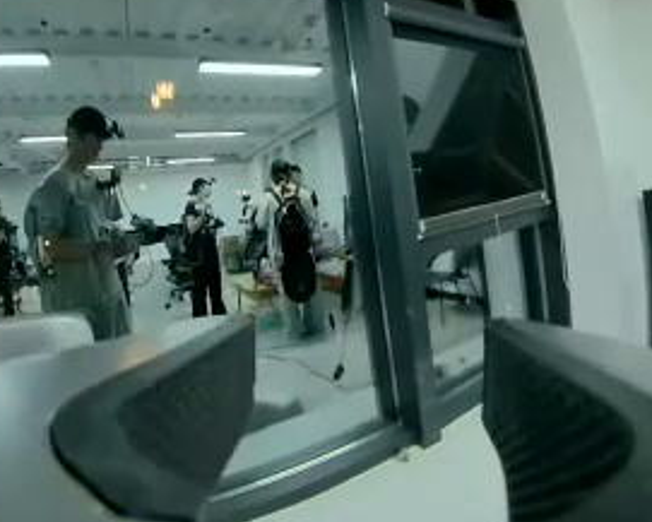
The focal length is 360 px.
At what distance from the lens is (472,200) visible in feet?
3.93

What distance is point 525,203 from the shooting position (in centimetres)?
130.0

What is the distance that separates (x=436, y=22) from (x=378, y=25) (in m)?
0.27

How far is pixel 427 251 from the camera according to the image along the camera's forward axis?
1.09m

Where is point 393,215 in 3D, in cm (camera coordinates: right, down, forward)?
(19.0, -12.4, 100.6)

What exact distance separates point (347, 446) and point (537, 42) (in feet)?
5.54

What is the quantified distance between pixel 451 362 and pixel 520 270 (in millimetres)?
535

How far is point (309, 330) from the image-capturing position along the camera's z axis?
3341 mm

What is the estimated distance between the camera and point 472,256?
298.0 centimetres

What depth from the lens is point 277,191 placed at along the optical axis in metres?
3.00

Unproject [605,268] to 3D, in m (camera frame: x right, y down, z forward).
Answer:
(1.134, 0.097, 1.275)

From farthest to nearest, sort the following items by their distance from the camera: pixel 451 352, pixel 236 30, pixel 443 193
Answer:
1. pixel 236 30
2. pixel 451 352
3. pixel 443 193

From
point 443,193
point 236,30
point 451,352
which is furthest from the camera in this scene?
point 236,30

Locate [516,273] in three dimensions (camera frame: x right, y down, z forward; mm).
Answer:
(897, 94, 1626)

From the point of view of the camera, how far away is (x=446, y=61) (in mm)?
1103

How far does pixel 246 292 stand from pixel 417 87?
10.260ft

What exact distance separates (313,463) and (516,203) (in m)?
1.13

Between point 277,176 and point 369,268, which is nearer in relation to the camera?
point 369,268

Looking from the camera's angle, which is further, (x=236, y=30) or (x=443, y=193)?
(x=236, y=30)

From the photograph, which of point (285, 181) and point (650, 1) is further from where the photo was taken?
point (285, 181)

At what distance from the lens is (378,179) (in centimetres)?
102.1

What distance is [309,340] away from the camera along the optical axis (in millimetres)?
3267

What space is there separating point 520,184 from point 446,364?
82.1cm
